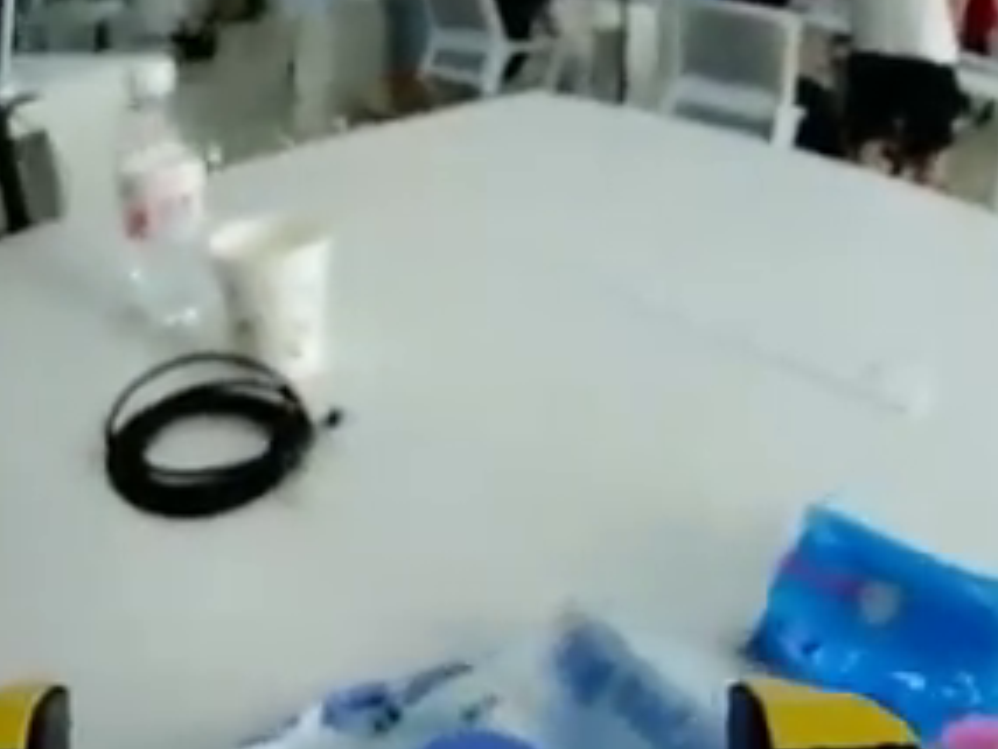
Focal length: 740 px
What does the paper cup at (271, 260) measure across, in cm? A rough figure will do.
About 6 centimetres.

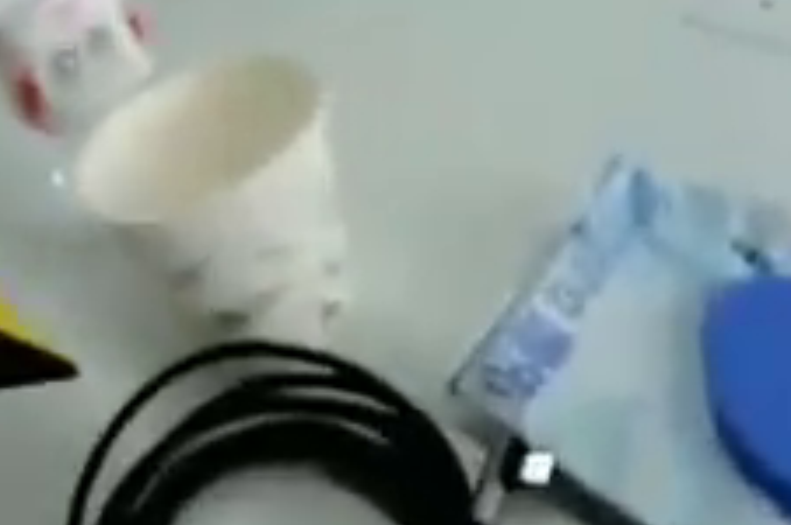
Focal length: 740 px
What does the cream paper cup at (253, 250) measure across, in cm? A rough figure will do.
About 6 centimetres.

